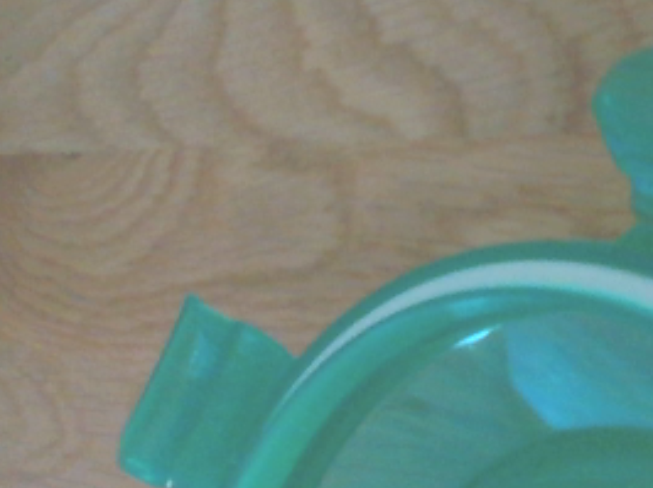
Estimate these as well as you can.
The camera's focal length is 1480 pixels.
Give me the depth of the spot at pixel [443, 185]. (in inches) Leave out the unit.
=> 9.6
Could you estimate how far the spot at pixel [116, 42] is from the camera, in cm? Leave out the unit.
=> 35.2
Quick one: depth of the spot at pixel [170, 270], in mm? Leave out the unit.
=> 319
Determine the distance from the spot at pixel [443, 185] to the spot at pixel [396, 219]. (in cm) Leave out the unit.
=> 1.3
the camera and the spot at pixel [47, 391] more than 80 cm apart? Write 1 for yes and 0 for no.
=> 0
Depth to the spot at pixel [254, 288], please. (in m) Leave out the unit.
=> 0.291
